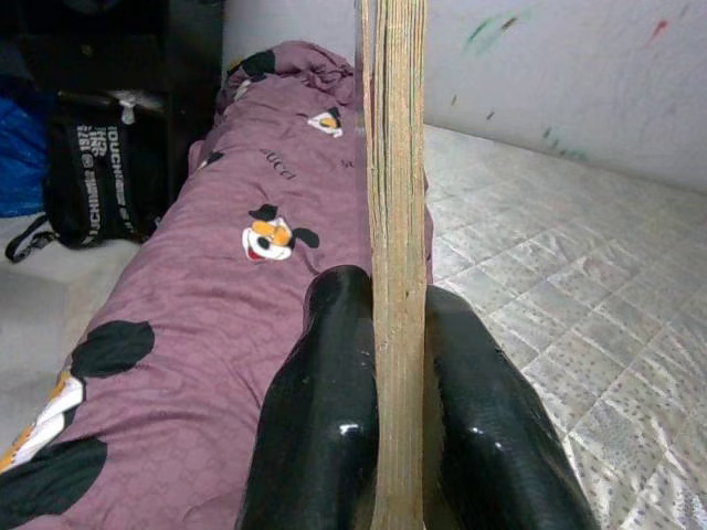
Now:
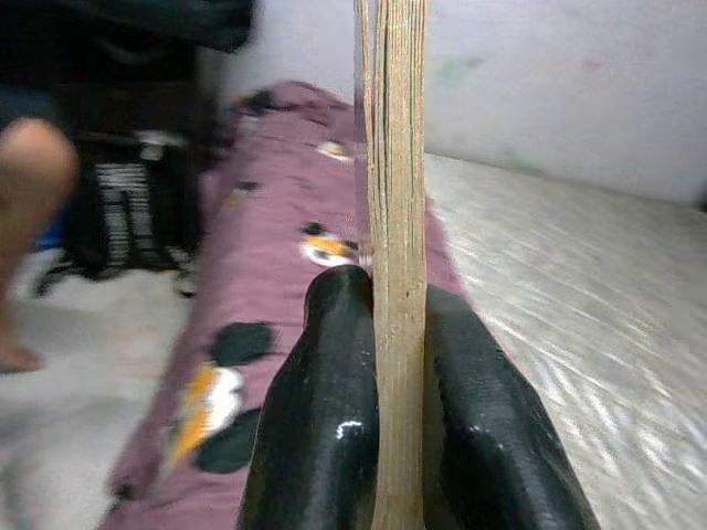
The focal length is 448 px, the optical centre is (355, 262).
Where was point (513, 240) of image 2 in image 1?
[523, 238]
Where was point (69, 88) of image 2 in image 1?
[31, 42]
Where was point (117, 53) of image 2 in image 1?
[72, 1]
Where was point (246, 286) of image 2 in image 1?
[155, 276]
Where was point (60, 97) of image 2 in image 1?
[23, 51]
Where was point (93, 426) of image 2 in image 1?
[32, 405]
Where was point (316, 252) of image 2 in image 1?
[260, 239]
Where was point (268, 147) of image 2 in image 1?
[253, 115]
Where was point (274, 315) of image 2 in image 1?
[170, 314]
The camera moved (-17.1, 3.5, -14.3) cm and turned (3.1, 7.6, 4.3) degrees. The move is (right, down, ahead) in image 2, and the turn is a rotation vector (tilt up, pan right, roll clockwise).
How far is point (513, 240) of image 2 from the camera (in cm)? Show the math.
Match in image 1: (523, 238)
Lens distortion: small
Corrected for the turn = (523, 238) rotated by (-3.1, -7.6, -4.3) degrees = (457, 253)
Disparity in x = 457 - 513 = -56 px
Pixels from centre = 457 - 355 = 102 px
Depth = (focal length * move right - pixels from centre * move ahead) / disparity = (448 * (-17.1) - 102 * (-14.3)) / (-56) = (-7660.8 - (-1458.6)) / (-56) = -6202.2 / (-56) = 110.8 cm
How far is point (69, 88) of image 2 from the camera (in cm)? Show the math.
Match in image 1: (31, 42)
Lens distortion: small
Corrected for the turn = (31, 42) rotated by (-3.1, -7.6, -4.3) degrees = (-77, 77)
Disparity in x = -77 - 69 = -146 px
Pixels from centre = -77 - 355 = -432 px
Depth = (focal length * move right - pixels from centre * move ahead) / disparity = (448 * (-17.1) - (-432) * (-14.3)) / (-146) = (-7660.8 - 6177.6) / (-146) = -13838.4 / (-146) = 94.8 cm
